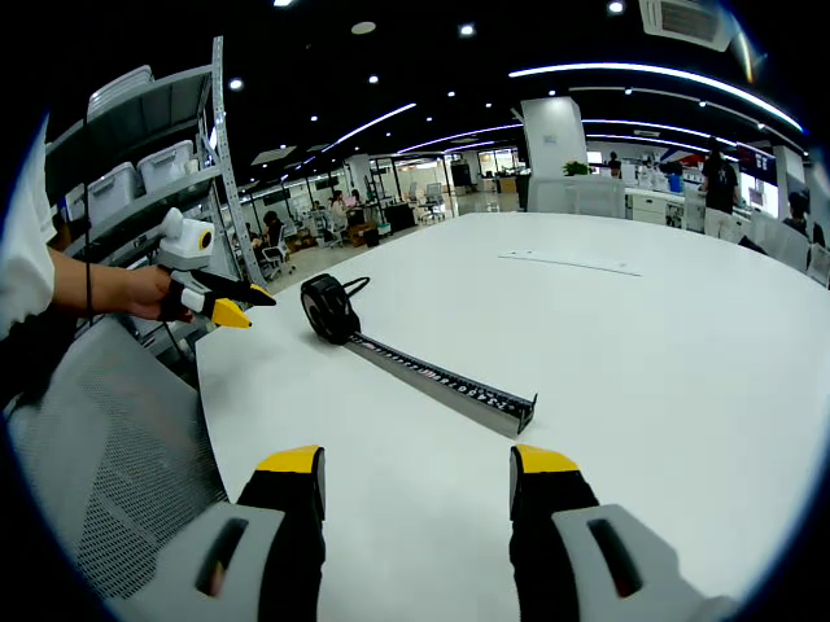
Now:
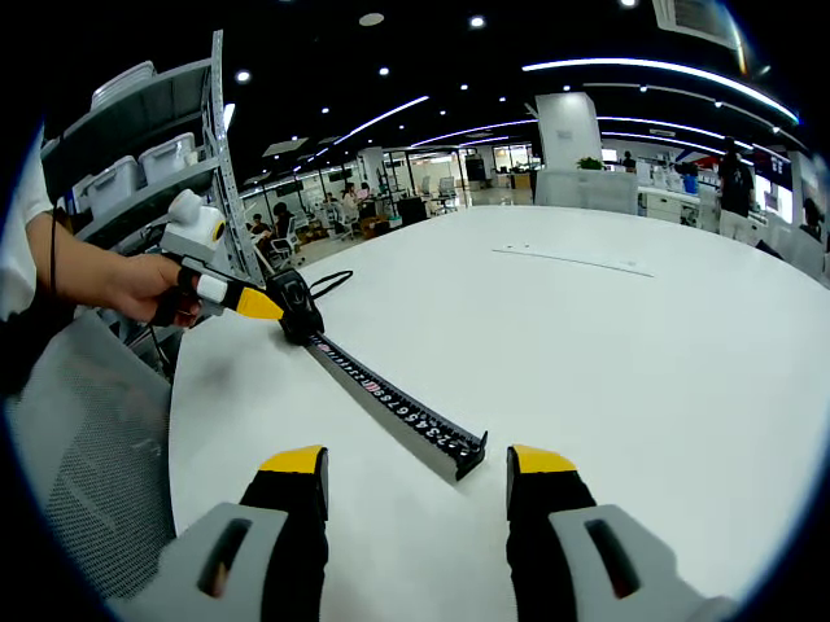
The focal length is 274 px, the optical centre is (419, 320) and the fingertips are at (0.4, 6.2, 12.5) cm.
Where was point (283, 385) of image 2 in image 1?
[327, 382]
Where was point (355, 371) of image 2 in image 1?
[407, 363]
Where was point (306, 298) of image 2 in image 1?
[345, 301]
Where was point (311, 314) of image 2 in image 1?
[350, 316]
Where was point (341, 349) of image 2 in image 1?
[386, 345]
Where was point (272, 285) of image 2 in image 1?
[312, 290]
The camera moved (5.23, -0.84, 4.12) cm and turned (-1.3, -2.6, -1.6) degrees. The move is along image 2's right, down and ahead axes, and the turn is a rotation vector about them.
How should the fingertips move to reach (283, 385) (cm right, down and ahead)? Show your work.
Same point in image 1: (327, 382)
Lens distortion: too large to triangulate
Depth by eye ~ 24.1 cm
Right of the camera ~ -13.4 cm
Down from the camera ~ 6.4 cm
Offset = (right, down, depth) - fingertips = (-13.4, 6.4, 24.1) - (0.4, 6.2, 12.5) = (-13.8, 0.2, 11.6) cm
If I closed now, would that point be between the fingertips? no
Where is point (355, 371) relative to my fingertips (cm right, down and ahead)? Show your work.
Same point in image 1: (407, 363)
Lens distortion: small
Corrected for the turn = (407, 363) rotated by (1.3, 2.6, 1.6) degrees = (418, 356)
Parallax in x = 418 - 355 = 63 px
Pixels from centre = 418 - 419 = -1 px
Depth = (focal length * move right - pixels from centre * move ahead) / parallax = (274 * 5.23 - (-1) * 4.12) / 63 = (1433.02 - (-4.12)) / 63 = 1437.14 / 63 = 22.8 cm
Right of the camera = (x - centre x) * depth / focal length = (355 - 419) * 22.8 / 274 = -5.3 cm
Down from the camera = (y - centre y) * depth / focal length = (371 - 320) * 22.8 / 274 = 4.2 cm
Offset = (right, down, depth) - fingertips = (-5.3, 4.2, 22.8) - (0.4, 6.2, 12.5) = (-5.7, -2.0, 10.3) cm
If I closed now, would that point be between the fingertips? no
